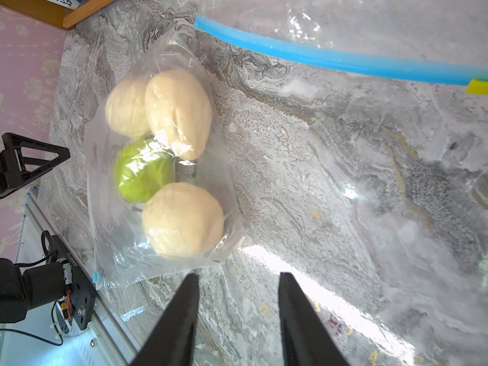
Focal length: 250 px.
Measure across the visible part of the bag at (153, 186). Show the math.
Actual size ≈ 23.9 cm
Endpoints: (127, 73), (173, 272)
Size in the image = √((173 - 127)² + (272 - 73)²) = 204 px
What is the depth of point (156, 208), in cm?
24.5
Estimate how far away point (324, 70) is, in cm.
21.9
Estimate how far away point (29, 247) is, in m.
0.62
